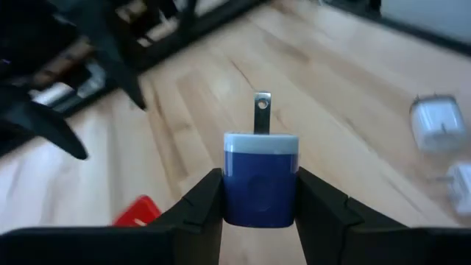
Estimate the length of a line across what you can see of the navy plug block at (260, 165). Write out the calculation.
Actual span ≈ 4.9 cm
Opposite edges: (260, 92), (260, 227)
Apparent span = 227 - 92 = 135 px
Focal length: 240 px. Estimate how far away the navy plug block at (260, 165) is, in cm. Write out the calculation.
Depth = focal length · actual span / apparent span = 240 · 4.9 / 135 = 8.7 cm
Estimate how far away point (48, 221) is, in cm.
29.3
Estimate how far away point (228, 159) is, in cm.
8.2
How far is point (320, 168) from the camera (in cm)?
21.4
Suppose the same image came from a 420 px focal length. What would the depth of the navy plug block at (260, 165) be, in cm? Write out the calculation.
Depth = focal length · actual span / apparent span = 420 · 4.9 / 135 = 15.2 cm
